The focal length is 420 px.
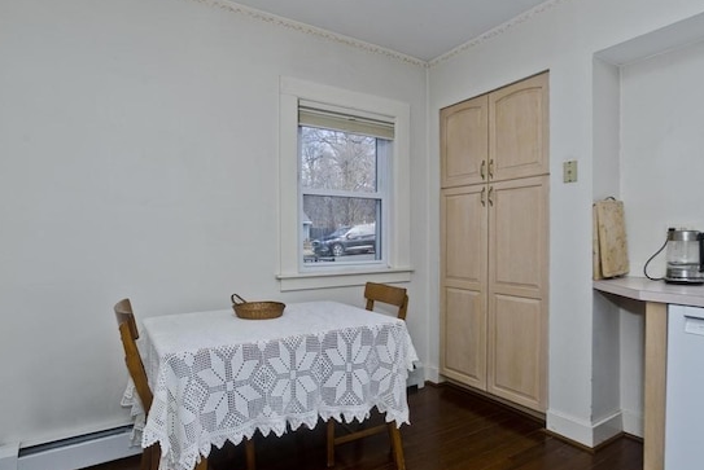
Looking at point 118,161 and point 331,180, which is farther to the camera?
point 331,180

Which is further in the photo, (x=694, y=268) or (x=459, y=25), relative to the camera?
(x=459, y=25)

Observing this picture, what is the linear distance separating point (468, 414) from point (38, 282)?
258cm

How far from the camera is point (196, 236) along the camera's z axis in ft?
8.10

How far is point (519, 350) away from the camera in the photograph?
8.84 feet

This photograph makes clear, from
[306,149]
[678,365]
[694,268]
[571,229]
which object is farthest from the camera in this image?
[306,149]

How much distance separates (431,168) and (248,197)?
60.6 inches

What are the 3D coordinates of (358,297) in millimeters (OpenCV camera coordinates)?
(50, 460, 3049)

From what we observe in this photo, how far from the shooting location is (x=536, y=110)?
2.61 metres

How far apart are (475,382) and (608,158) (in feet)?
5.73

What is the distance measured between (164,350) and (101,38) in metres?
1.71

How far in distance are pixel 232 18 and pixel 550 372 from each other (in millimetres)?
2907

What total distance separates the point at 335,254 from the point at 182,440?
176 cm

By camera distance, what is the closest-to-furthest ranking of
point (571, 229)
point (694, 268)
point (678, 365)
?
1. point (678, 365)
2. point (694, 268)
3. point (571, 229)

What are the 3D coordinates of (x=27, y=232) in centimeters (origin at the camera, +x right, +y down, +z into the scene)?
(-157, -1, 207)

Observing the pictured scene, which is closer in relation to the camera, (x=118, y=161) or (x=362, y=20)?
(x=118, y=161)

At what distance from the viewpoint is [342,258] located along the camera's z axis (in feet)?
10.2

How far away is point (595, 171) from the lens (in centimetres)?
232

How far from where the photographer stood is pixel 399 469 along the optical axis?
6.65ft

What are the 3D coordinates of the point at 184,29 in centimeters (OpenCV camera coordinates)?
(-95, -118, 246)

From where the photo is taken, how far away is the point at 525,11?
2609 millimetres

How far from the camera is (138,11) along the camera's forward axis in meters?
2.33

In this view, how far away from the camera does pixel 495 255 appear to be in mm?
2865
